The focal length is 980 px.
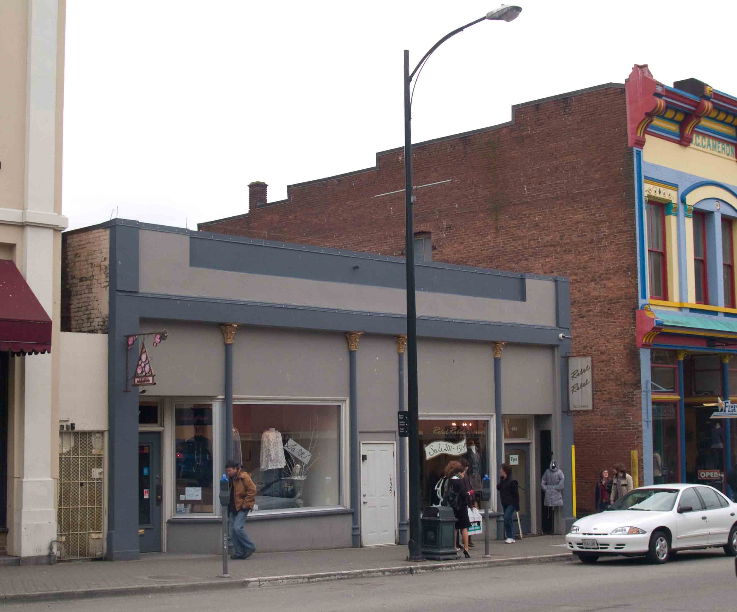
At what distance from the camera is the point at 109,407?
16.3 meters

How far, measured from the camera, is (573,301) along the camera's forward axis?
2620 centimetres

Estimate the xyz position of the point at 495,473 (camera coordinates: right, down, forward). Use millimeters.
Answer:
(2894, 3835, 22312)

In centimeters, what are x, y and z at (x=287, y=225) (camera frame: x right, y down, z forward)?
(-288, -286, 3456)

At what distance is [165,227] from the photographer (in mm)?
17188

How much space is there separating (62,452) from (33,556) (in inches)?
67.3

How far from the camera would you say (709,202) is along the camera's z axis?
28.0m

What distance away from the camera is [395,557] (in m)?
17.5

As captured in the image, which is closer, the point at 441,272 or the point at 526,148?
the point at 441,272

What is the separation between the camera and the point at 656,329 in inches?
975

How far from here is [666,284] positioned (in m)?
26.2

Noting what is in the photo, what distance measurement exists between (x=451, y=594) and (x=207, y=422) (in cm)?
629

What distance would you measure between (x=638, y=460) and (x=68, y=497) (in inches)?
578

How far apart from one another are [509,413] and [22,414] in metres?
11.4

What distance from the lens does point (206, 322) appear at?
1759 centimetres

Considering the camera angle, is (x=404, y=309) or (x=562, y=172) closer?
(x=404, y=309)

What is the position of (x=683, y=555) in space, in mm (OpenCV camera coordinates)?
(6063, 4799, 18828)

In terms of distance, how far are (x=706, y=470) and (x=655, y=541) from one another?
39.3ft

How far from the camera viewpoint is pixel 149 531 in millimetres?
17125

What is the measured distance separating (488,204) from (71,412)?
15826mm

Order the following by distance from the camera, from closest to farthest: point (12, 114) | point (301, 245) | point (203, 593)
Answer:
1. point (203, 593)
2. point (12, 114)
3. point (301, 245)

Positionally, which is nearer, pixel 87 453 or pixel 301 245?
pixel 87 453

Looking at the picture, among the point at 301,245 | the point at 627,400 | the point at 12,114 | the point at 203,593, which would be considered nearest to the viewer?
the point at 203,593
